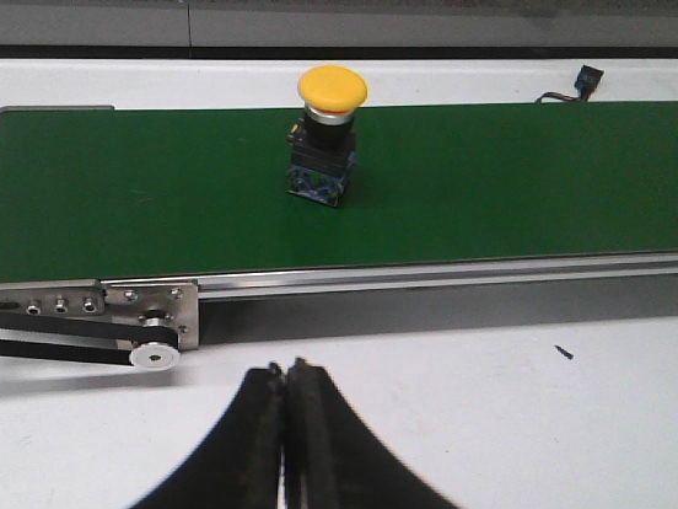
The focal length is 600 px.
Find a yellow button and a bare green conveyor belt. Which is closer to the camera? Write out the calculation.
Yellow button: pixel (332, 89), depth ≈ 31.9 cm
Bare green conveyor belt: pixel (90, 193), depth ≈ 36.6 cm
Comparison: 31.9 < 36.6
Closer to the camera: yellow button
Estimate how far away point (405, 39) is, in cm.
61.0
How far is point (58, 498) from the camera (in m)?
0.319
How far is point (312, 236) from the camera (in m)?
0.356
